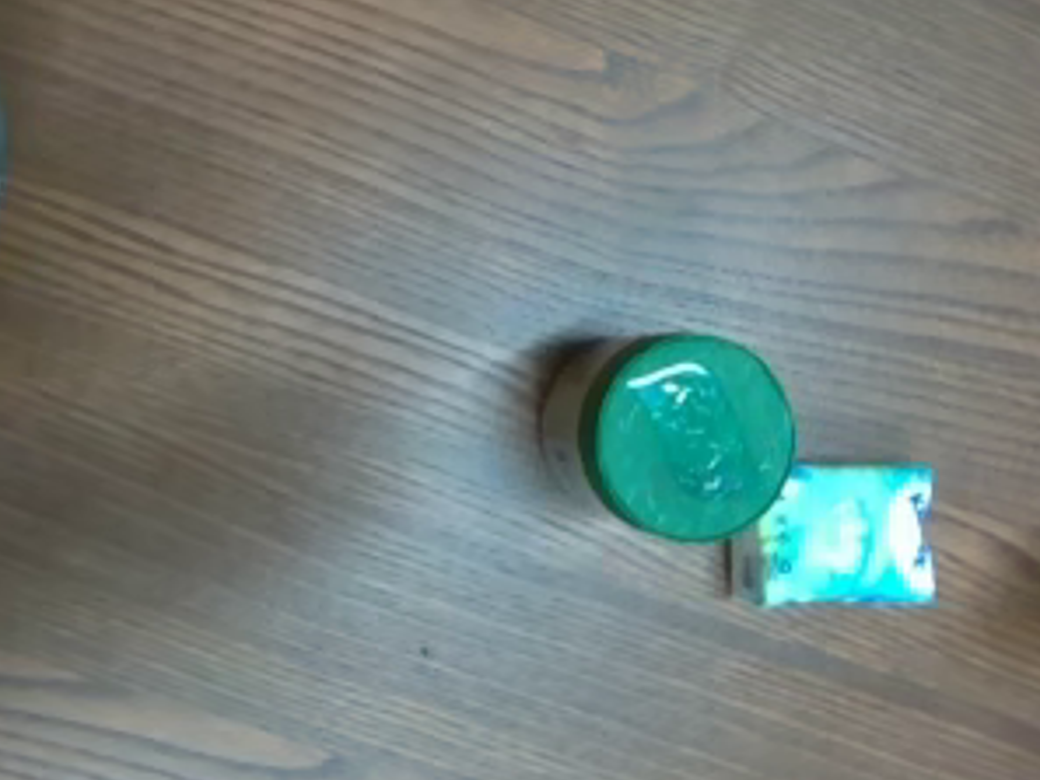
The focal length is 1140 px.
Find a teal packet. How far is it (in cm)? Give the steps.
Position in the image: (835, 547)
Edges: (831, 466), (831, 599)
Span in pixels = 599 − 466 = 133 px
True span ≈ 4.8 cm
Depth = focal length × true span ÷ span in pixels = 1140 × 4.8 ÷ 133 = 41.1 cm
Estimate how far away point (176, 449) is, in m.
0.411
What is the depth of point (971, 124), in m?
0.464
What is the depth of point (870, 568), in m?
0.418
